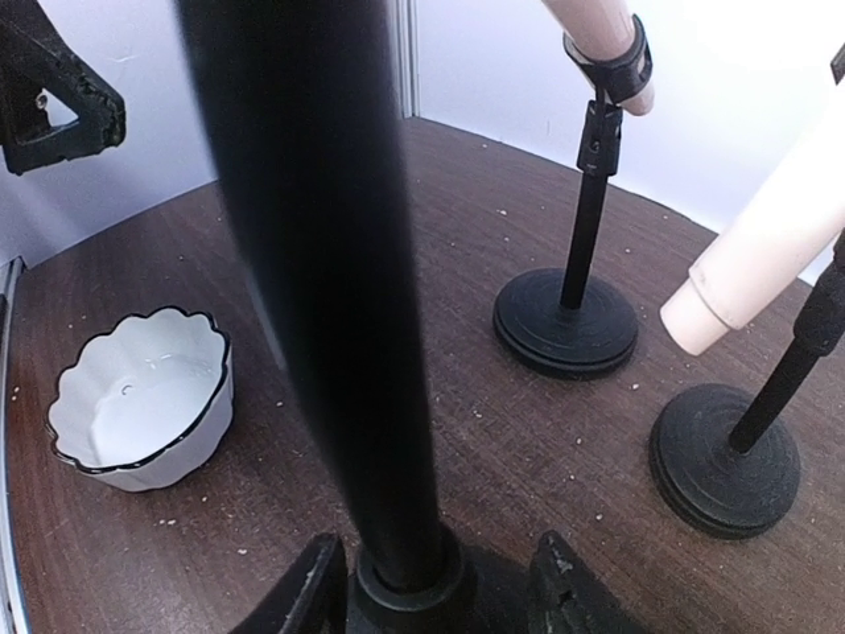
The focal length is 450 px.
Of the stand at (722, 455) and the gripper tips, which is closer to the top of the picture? The stand at (722, 455).
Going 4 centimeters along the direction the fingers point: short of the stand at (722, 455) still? Yes.
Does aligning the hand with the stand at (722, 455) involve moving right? Yes.
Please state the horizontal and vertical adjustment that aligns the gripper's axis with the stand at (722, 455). 17.1 centimeters to the right; 7.6 centimeters down.
